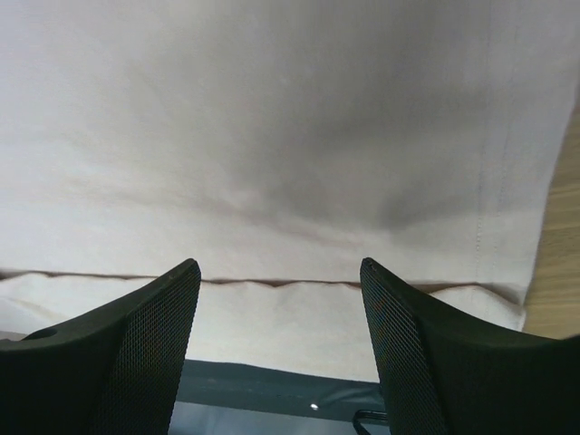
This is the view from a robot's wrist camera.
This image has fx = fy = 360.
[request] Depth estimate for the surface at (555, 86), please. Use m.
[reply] 0.102
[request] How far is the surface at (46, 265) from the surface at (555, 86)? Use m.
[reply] 0.328
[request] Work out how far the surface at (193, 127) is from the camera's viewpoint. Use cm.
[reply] 14.3
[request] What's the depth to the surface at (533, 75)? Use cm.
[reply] 10.1
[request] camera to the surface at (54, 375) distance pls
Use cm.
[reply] 6.1
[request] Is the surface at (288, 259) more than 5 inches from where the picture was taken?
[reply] Yes.
